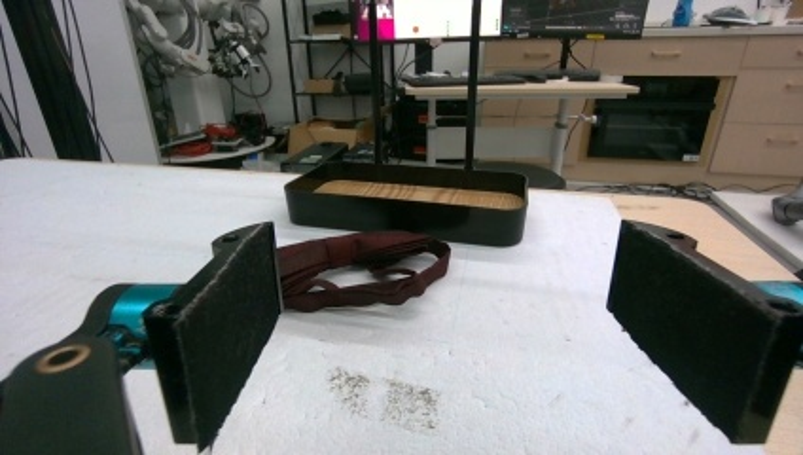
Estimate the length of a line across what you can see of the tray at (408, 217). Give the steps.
True span: about 18.8 cm
Opposite edges: (286, 194), (526, 210)
Span in the image = sqrt((526 - 286)^2 + (210 - 194)^2) = 241 px
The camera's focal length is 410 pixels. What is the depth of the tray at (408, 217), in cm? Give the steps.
Distance = focal length * true span / span in the image = 410 * 18.8 / 241 = 32.0 cm
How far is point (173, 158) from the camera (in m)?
2.659
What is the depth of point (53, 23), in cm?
114.6
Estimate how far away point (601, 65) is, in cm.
223.7
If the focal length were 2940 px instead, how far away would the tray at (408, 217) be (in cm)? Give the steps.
Distance = focal length * true span / span in the image = 2940 * 18.8 / 241 = 229.3 cm
